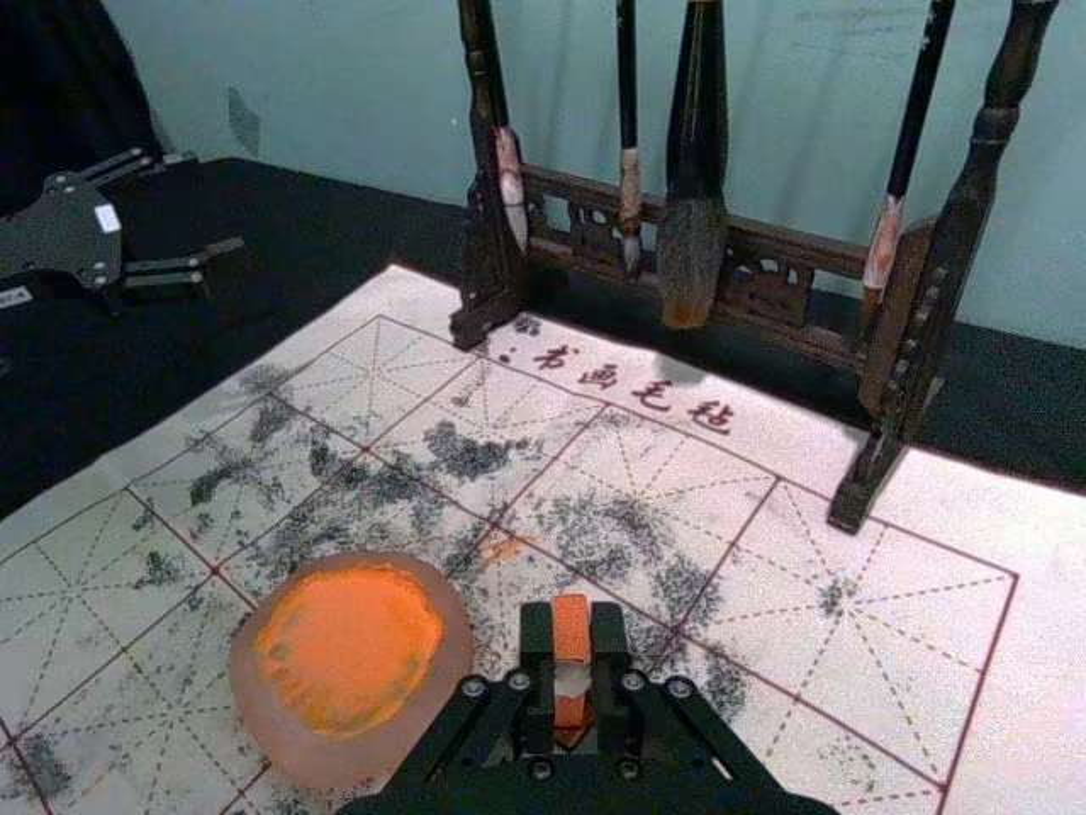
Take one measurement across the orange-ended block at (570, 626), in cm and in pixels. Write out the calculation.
Actual size ≈ 1.5 cm
Opposite edges: (569, 594), (573, 662)
Size in the image = √((573 − 569)² + (662 − 594)²) = 68 px
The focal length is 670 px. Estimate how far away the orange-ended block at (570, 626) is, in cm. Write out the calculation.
Distance = focal length × actual size ÷ size in the image = 670 × 1.5 ÷ 68 = 14.8 cm
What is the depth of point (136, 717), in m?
0.275
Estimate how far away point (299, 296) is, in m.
0.517
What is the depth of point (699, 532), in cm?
30.4
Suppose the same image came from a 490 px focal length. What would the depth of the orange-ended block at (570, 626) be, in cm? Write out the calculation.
Distance = focal length × actual size ÷ size in the image = 490 × 1.5 ÷ 68 = 10.8 cm
